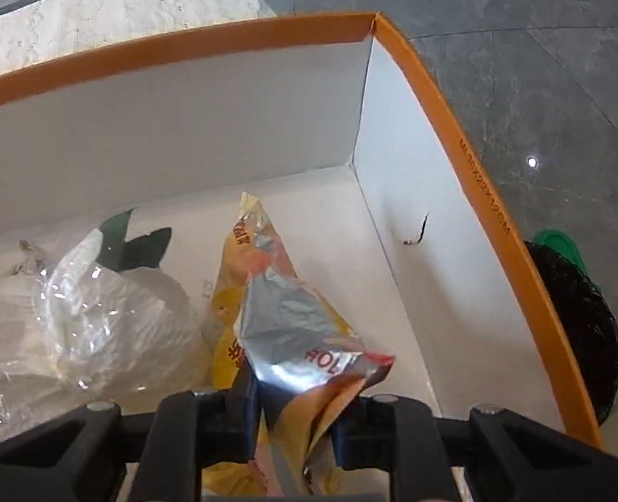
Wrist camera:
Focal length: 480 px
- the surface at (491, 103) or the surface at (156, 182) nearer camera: the surface at (156, 182)
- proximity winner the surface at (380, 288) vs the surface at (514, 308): the surface at (514, 308)
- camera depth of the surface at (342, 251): 26.1 cm
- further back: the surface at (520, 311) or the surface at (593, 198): the surface at (593, 198)
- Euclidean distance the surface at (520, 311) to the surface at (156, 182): 19.4 cm
